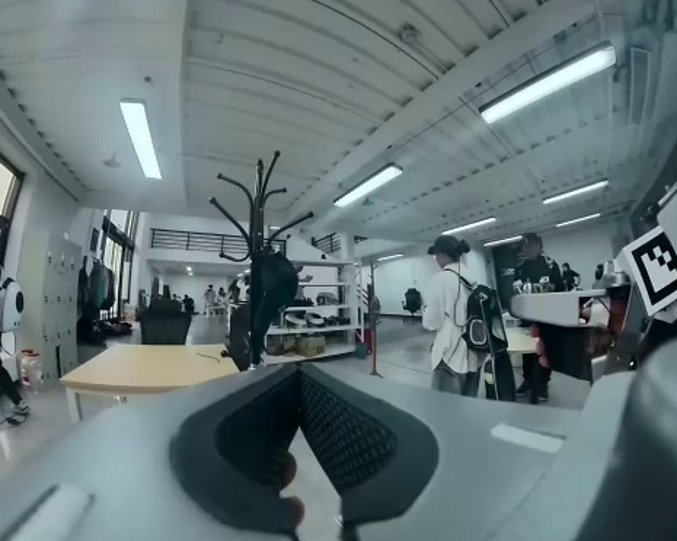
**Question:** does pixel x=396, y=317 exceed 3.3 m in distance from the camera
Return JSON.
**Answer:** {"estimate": true}

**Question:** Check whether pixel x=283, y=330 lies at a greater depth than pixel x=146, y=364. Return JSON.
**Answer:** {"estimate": true}

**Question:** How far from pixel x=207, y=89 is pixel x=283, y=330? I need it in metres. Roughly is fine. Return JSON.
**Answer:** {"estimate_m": 3.3}

